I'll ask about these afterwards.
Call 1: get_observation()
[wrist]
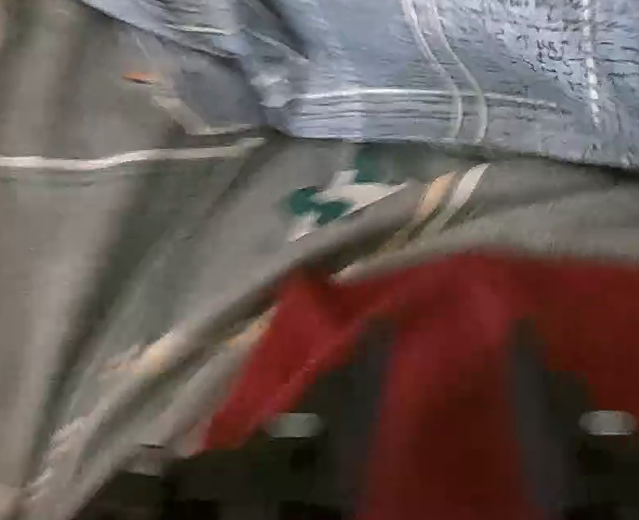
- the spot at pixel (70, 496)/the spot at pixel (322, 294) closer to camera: spot at pixel (322, 294)
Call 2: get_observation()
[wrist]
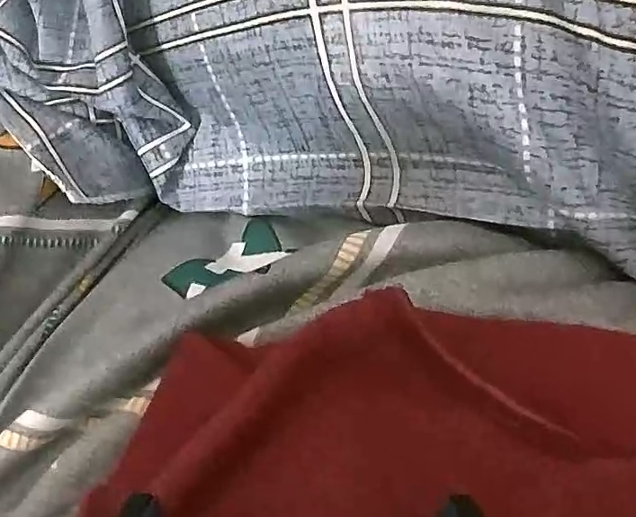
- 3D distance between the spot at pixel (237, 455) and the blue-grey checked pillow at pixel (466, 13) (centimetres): 16.1
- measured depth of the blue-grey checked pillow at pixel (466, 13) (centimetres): 17.6
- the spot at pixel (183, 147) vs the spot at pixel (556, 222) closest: spot at pixel (556, 222)
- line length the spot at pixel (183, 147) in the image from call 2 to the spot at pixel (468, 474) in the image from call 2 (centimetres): 22.9
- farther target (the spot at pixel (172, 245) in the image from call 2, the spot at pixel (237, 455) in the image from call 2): spot at pixel (172, 245) in the image from call 2
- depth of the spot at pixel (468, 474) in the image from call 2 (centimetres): 13.0
